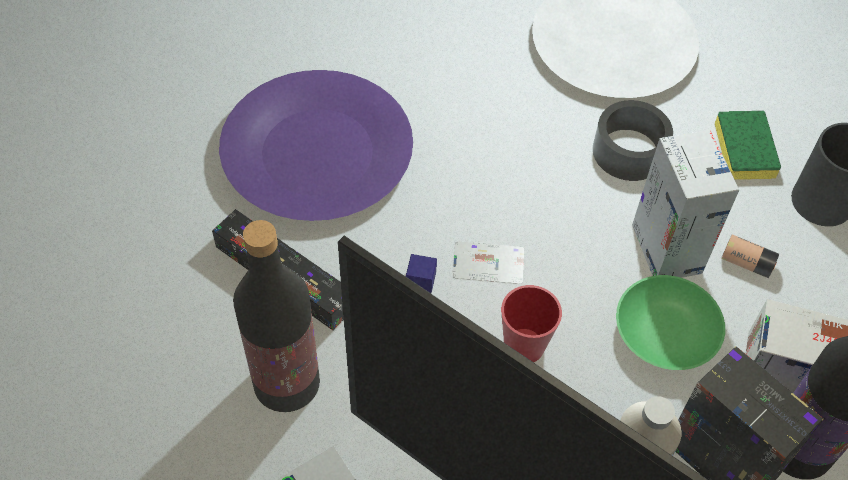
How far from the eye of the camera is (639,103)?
1.423 m

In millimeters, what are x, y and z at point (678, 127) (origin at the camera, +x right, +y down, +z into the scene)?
(344, -152, 1465)

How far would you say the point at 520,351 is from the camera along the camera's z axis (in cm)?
122.7

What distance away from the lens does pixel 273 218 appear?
1.366 meters

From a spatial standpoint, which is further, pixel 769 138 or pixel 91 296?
pixel 769 138

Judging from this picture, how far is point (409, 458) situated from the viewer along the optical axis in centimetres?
119.0

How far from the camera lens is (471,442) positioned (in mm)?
959

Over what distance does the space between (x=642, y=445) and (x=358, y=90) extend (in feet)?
2.692

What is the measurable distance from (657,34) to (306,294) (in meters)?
0.743

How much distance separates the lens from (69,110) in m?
1.457

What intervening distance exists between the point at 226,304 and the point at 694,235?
556 mm

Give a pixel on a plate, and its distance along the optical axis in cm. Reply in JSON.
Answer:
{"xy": [316, 145], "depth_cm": 142.8}

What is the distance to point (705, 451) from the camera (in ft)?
3.768

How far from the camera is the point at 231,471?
3.863ft

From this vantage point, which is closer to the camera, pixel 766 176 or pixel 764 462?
pixel 764 462

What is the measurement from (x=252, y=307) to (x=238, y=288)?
1.24 inches

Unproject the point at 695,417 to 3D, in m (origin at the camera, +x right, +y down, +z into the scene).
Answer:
(0.282, 0.184, 1.123)

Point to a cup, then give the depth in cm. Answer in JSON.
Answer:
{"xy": [530, 319], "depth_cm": 126.5}

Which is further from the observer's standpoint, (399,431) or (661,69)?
(661,69)
